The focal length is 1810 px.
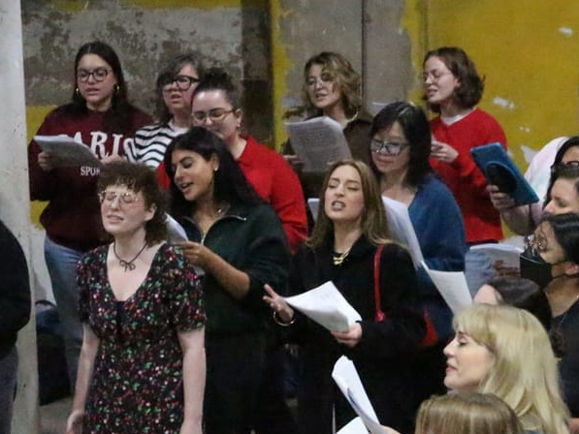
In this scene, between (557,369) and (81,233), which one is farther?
(81,233)

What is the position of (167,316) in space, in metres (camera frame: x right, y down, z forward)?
(-0.39, 0.32, 5.81)

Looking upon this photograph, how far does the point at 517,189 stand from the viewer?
6.47 metres

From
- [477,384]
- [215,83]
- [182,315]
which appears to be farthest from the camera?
[215,83]

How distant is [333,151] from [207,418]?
4.06ft

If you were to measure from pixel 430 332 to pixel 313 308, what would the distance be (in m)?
0.70

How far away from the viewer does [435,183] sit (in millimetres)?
6523

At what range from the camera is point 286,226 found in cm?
718

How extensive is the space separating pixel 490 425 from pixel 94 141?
4170 millimetres

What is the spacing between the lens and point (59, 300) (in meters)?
7.71

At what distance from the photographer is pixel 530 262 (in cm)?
512

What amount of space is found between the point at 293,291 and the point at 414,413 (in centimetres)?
72

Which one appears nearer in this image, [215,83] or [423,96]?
[215,83]

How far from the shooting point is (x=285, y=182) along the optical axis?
7.19m

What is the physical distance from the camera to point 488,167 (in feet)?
21.3

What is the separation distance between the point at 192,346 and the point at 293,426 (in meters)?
1.50

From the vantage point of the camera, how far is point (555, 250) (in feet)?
16.5

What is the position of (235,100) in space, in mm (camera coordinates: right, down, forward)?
(-211, -457, 7130)

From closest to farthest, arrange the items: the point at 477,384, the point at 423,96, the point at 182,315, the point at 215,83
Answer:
the point at 477,384 < the point at 182,315 < the point at 215,83 < the point at 423,96

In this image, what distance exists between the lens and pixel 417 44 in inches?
396

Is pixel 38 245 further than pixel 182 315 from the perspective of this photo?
Yes

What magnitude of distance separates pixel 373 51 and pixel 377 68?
95 mm

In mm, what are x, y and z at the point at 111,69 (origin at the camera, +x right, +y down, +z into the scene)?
(-757, -629, 7785)
